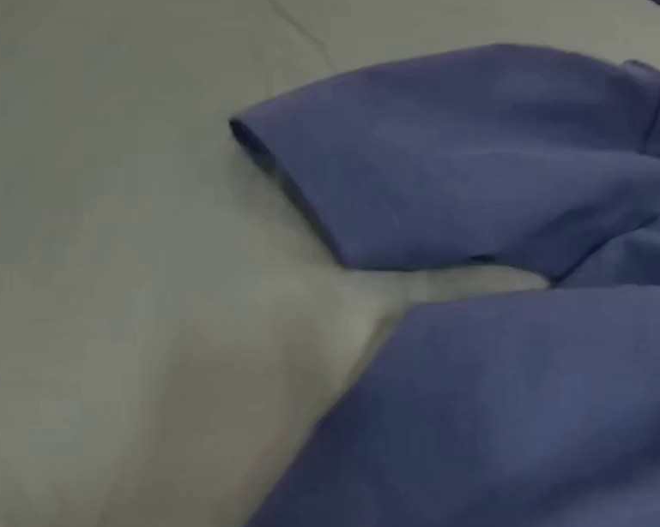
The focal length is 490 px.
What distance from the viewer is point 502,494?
0.104 meters

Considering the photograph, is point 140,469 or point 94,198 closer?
point 140,469

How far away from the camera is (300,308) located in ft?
0.469

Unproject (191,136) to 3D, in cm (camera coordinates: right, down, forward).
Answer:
(-5.3, -5.3, 19.1)

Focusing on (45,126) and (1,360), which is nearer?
(1,360)

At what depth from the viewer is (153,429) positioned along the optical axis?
0.112 meters

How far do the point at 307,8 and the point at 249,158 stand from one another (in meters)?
0.170

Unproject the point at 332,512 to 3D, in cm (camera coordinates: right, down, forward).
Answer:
(0.3, 5.3, 9.7)

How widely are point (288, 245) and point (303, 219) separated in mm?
13

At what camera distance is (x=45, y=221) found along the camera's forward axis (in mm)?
154

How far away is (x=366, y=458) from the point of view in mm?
106

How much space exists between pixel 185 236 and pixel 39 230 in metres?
0.054

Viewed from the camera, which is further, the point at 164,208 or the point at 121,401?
the point at 164,208

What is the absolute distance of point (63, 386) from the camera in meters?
0.115

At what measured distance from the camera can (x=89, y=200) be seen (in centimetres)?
16.2

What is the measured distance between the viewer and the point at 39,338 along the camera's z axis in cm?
12.3

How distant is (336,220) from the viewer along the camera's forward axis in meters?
0.151

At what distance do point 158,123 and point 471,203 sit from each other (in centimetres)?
12.8

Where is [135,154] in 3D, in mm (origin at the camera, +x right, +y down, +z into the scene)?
(-74, -46, 181)

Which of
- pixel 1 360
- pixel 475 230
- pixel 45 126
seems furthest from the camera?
pixel 45 126

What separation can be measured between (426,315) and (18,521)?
11.9 cm

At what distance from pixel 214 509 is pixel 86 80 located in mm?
215

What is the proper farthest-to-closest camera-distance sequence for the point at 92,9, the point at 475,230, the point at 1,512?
the point at 92,9, the point at 475,230, the point at 1,512
